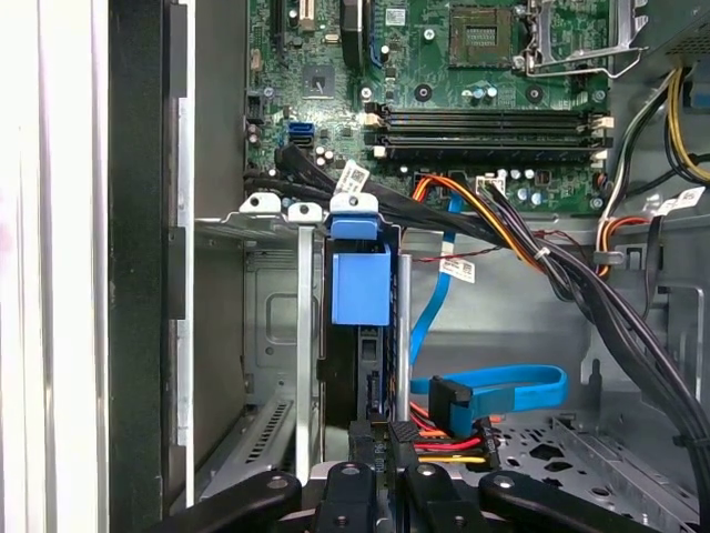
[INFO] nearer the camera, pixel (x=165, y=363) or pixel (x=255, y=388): Pixel (x=165, y=363)
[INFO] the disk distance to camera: 0.168 meters
